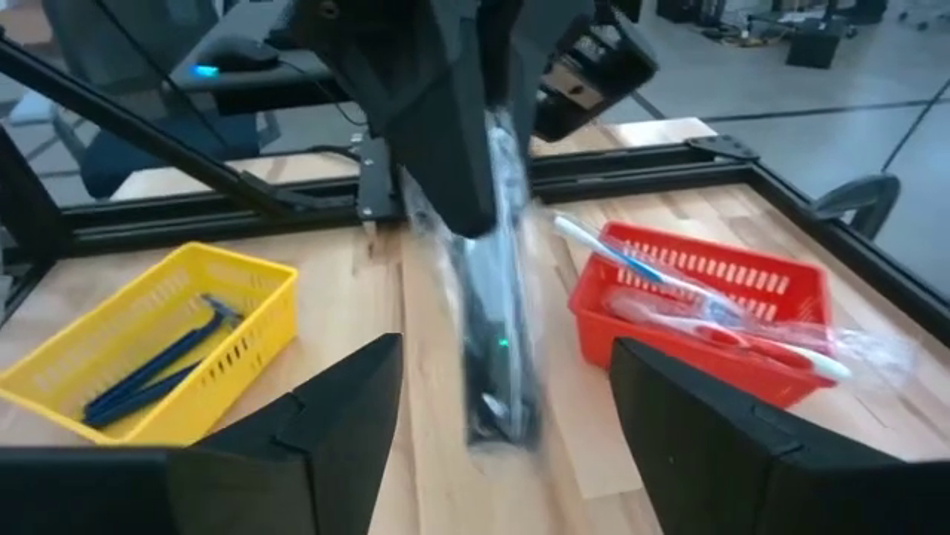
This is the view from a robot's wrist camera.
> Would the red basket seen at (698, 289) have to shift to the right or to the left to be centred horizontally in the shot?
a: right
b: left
b
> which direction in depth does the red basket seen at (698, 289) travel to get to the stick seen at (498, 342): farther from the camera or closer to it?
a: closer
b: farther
a
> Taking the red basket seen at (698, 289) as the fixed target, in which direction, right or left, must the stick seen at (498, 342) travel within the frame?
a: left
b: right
b
